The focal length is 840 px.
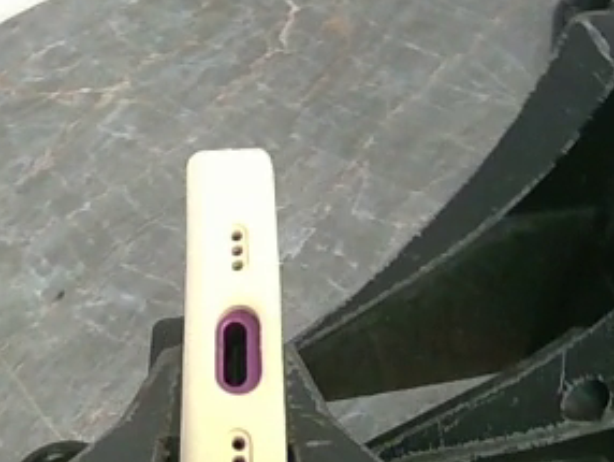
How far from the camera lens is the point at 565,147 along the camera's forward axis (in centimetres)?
17.1

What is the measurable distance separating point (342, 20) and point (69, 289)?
9.24 inches

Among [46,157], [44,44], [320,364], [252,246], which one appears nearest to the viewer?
[252,246]

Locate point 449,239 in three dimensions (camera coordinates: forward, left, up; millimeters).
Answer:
(189, -31, -2)

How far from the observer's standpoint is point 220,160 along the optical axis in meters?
0.113

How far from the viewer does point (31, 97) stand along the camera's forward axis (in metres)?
0.481

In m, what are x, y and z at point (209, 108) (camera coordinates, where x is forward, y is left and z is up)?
(0.475, 0.056, 0.069)

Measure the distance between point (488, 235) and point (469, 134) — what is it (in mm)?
286

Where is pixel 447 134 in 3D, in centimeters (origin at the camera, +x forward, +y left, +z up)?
(46.2, -7.5, 5.2)

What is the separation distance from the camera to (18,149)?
1.506 ft

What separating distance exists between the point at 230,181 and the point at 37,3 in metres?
0.471

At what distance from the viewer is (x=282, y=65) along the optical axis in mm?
494

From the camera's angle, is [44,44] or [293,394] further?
[44,44]

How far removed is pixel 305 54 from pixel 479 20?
0.107 m

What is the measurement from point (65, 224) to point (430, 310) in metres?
0.279

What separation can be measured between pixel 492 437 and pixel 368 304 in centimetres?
4.3

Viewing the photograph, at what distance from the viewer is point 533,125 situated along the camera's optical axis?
0.181 m

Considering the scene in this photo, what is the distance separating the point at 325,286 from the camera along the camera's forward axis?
16.01 inches

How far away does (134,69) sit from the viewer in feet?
1.619

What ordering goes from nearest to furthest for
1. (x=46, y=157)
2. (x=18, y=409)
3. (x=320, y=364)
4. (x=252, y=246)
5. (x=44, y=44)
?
(x=252, y=246), (x=320, y=364), (x=18, y=409), (x=46, y=157), (x=44, y=44)

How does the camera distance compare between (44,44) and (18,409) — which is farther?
(44,44)

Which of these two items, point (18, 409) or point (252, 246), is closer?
point (252, 246)

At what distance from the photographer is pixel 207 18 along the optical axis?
1.700 ft
